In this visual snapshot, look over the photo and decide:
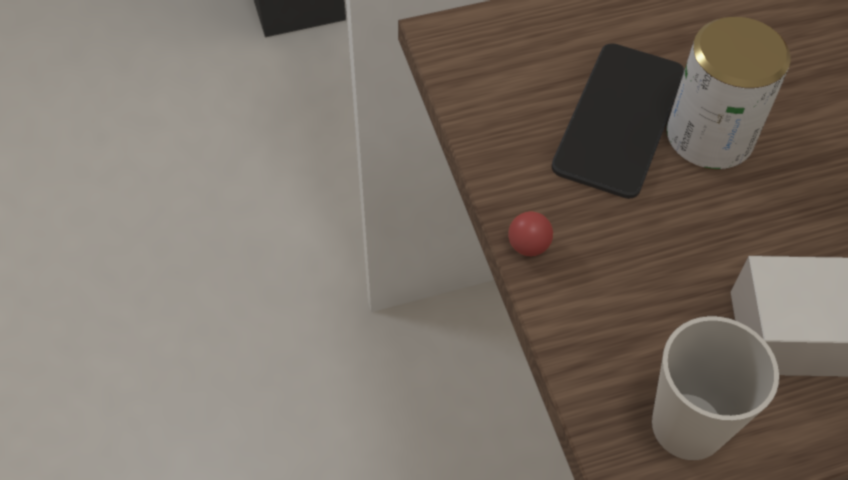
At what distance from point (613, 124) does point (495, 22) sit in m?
0.160

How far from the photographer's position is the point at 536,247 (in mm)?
807

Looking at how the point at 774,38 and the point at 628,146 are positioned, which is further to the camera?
the point at 628,146

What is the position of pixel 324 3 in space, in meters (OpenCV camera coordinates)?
(-0.195, -0.462, 2.051)

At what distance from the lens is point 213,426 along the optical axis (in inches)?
64.18

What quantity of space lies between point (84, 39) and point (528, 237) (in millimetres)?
1530

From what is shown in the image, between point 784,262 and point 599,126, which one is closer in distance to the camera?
point 784,262

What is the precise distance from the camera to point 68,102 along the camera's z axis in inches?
78.24

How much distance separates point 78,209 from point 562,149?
1215 millimetres

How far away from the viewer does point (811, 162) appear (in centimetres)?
88.4

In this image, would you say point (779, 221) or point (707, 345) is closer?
point (707, 345)

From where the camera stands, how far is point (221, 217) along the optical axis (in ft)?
6.055

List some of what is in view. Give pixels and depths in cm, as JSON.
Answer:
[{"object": "can", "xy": [727, 91], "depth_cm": 79.7}, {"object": "ball", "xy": [530, 233], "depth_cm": 80.4}]

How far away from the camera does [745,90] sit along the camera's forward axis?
0.791 m

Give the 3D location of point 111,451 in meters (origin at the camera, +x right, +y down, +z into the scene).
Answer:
(-0.479, 0.324, 1.606)

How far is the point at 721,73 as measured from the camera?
2.597 feet

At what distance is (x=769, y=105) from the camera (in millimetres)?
821

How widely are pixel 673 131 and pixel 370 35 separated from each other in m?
0.454
